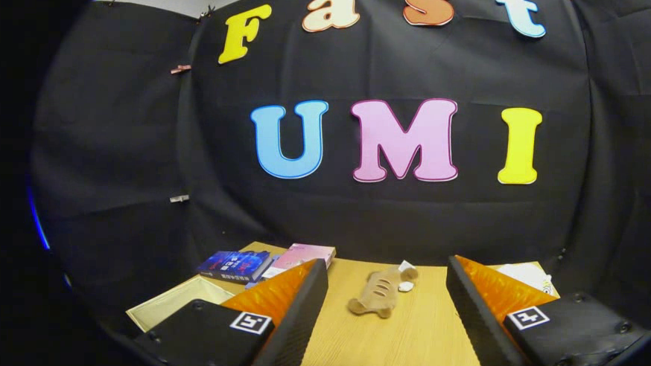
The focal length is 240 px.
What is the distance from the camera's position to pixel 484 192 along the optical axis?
27.60 inches

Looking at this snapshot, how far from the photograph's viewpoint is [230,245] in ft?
4.117

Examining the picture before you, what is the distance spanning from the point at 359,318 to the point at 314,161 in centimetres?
61.3

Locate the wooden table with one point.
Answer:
(382,350)

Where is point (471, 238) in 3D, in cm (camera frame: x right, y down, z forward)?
(50.3, 24.1, 74.0)

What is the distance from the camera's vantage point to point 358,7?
2.369ft

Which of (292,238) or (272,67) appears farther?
(292,238)

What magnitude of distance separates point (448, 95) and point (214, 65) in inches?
43.67

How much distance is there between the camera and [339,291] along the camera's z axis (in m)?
0.688

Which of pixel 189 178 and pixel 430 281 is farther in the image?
pixel 189 178

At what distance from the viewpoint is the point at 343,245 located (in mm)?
933

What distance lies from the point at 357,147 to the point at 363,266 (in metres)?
0.485

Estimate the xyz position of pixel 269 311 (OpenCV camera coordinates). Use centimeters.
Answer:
(-2.9, 6.5, 9.3)

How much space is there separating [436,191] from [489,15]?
2.713 ft

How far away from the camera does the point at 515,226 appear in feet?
2.215

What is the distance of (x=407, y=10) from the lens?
670 mm

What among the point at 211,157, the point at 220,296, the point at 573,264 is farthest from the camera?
the point at 211,157

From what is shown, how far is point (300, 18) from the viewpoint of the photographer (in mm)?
815
